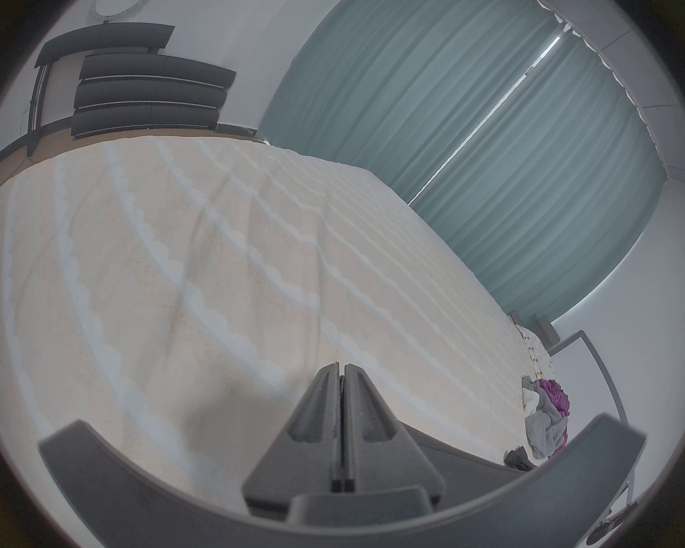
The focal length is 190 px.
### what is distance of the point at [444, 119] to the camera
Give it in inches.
38.9

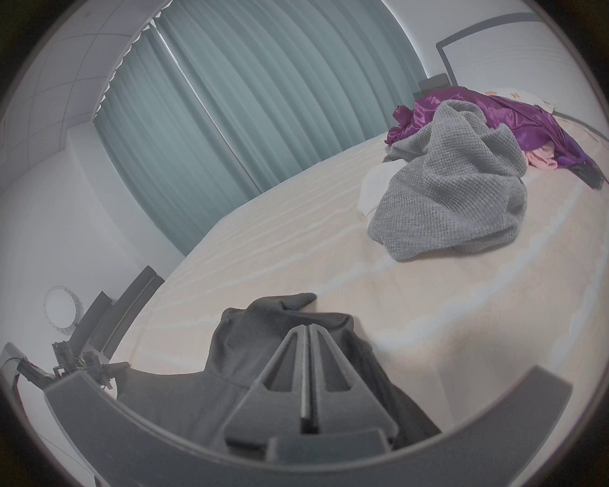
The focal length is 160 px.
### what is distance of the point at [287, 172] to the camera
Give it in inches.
52.1

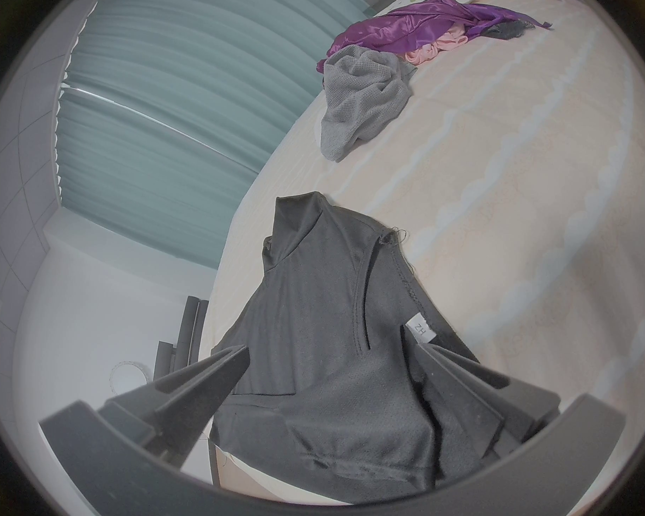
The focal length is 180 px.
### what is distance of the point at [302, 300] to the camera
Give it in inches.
8.9

